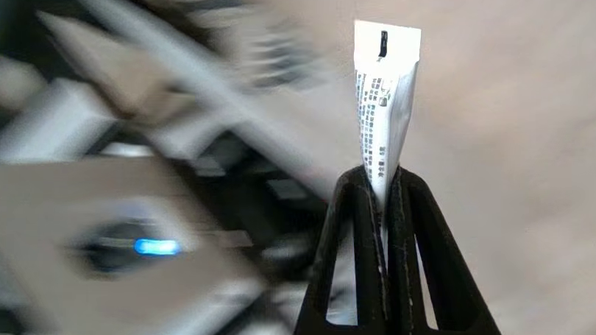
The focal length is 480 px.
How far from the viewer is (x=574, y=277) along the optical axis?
0.830 ft

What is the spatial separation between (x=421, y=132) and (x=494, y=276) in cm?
9.5

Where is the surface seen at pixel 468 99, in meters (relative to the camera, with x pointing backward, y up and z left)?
(-0.264, 0.039, -0.097)

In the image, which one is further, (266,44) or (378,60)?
(266,44)

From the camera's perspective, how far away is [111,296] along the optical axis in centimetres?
31.7

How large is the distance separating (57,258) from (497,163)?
0.274m

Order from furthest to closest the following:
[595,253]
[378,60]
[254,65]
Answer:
[254,65] → [595,253] → [378,60]

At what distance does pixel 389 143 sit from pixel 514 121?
17.9 centimetres

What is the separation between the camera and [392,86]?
4.23 inches

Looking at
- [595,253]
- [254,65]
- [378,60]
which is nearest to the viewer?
[378,60]

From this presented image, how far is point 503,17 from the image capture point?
0.258m

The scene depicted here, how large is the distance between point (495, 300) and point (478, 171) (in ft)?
0.255

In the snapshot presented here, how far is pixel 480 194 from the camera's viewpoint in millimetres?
266

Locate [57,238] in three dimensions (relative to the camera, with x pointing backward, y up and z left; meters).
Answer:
(-0.317, -0.046, 0.156)

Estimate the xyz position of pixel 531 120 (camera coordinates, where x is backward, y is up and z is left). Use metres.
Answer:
(-0.255, 0.027, -0.131)

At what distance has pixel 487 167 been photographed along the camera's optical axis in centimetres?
26.4

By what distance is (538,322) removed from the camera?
26.0 centimetres

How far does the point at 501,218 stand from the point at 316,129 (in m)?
0.121

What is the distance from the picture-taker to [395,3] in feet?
0.898

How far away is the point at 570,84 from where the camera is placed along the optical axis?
24.8 centimetres

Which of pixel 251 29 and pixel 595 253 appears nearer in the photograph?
pixel 595 253

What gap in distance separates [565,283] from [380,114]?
0.697 ft
